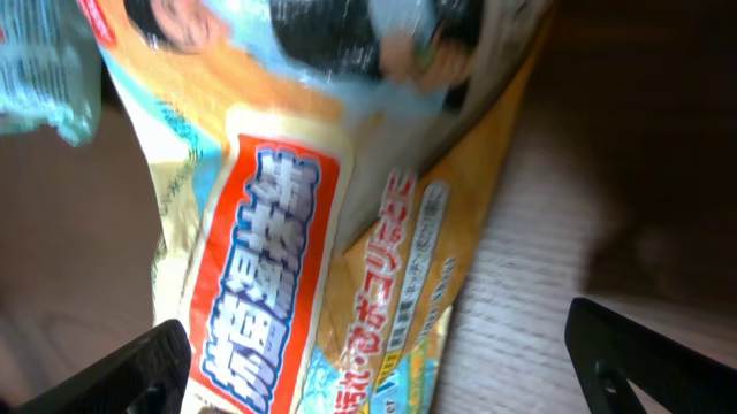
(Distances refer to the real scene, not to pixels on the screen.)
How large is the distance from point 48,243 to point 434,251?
284mm

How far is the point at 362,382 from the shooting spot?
97 millimetres

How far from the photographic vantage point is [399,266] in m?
0.089

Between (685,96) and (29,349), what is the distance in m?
0.474

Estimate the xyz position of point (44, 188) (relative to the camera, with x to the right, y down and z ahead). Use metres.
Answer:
(-0.203, -0.011, 0.234)

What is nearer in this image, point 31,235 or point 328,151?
point 328,151

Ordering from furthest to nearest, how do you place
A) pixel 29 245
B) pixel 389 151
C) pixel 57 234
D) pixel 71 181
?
pixel 29 245 → pixel 57 234 → pixel 71 181 → pixel 389 151

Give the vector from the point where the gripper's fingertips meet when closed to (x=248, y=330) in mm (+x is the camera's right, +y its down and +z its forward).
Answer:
(-30, -2, 2)

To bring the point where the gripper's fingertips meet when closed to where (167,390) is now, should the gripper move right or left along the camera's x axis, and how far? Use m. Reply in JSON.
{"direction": "left", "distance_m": 0.044}

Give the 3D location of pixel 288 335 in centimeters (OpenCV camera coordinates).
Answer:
(-1.9, 3.3, 9.4)

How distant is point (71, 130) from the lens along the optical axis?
168 millimetres

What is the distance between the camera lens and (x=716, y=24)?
77 mm

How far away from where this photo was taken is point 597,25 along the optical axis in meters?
0.086

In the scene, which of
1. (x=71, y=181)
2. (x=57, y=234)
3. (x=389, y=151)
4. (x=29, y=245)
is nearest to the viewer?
(x=389, y=151)

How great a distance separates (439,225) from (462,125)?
24 mm

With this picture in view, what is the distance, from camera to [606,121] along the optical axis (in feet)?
0.297

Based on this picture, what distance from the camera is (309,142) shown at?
8.3 centimetres

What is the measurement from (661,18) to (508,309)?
8.3 centimetres

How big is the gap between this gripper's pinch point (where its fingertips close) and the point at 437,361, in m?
0.042

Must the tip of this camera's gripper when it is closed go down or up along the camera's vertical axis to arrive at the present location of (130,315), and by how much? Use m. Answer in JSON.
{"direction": "down", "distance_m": 0.033}

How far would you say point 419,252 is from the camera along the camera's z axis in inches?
3.54

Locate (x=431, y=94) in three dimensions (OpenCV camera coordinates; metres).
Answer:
(0.013, -0.022, 0.076)

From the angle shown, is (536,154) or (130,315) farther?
(130,315)

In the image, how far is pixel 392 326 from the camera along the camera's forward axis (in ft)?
0.306

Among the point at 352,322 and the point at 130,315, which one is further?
the point at 130,315

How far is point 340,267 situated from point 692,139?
85 millimetres
